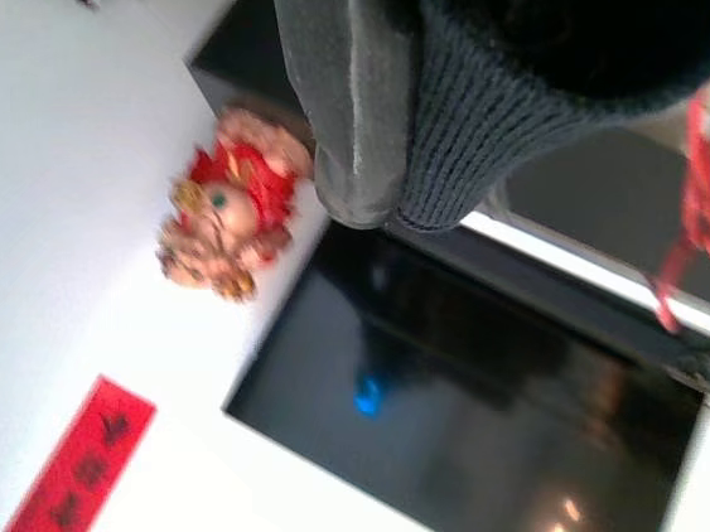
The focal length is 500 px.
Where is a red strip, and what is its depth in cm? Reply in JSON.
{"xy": [63, 501], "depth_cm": 111.6}
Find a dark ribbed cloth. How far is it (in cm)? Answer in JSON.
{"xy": [497, 106], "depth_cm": 7.0}
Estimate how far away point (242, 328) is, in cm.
122.1
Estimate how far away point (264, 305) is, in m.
1.24
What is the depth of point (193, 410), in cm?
116.5
